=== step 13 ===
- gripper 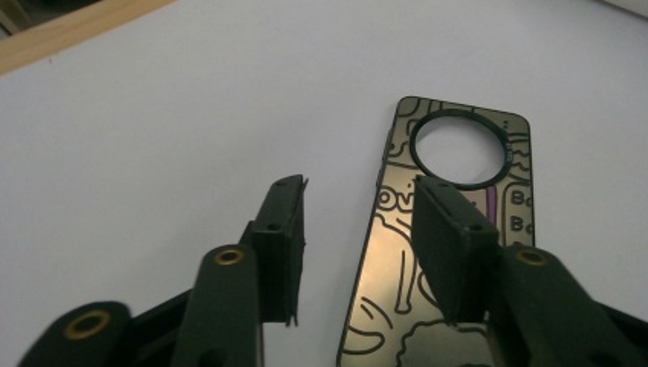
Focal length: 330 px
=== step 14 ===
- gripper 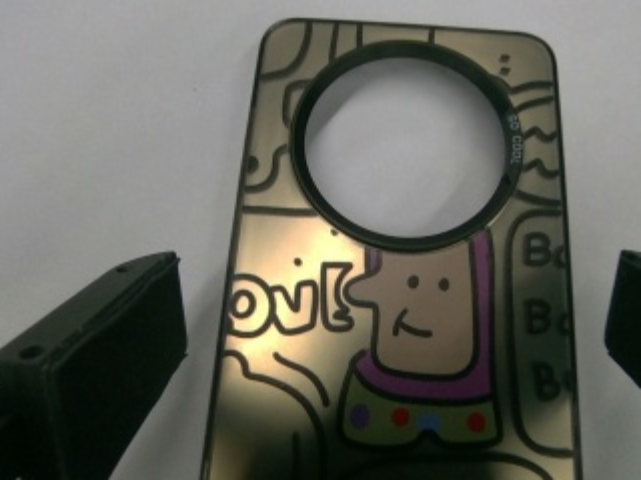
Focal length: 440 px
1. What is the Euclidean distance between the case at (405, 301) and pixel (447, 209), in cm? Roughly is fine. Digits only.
3
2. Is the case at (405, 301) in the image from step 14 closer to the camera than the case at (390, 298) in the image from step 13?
Yes.
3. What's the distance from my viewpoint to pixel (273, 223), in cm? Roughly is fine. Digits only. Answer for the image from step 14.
10
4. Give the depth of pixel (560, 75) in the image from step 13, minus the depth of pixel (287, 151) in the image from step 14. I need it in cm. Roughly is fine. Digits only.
12
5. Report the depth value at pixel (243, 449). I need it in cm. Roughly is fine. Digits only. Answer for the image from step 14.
9
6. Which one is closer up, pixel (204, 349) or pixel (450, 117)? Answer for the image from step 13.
pixel (204, 349)
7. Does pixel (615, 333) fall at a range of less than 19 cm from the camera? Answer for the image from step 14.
Yes.
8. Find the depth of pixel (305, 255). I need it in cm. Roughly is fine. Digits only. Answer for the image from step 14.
10
